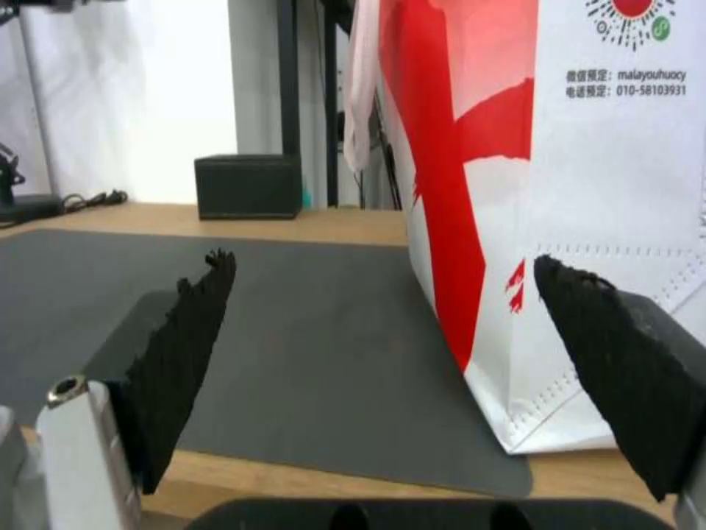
the takeout bag @ 610,183–pixel 422,376 distance (centimeters)	16.3
line length pixel 621,128 to pixel 327,24 (centimeters)	133.2
farther from camera (pixel 482,239 vs pixel 262,369)	pixel 262,369
the takeout bag @ 610,183 z distance from camera (centimeters)	19.1
distance between pixel 41,246 and pixel 262,369 (centimeters)	55.5
pixel 482,239 → pixel 400,433 length (centimeters)	10.9
pixel 327,24 vs pixel 41,246 depth delta (centimeters)	73.5
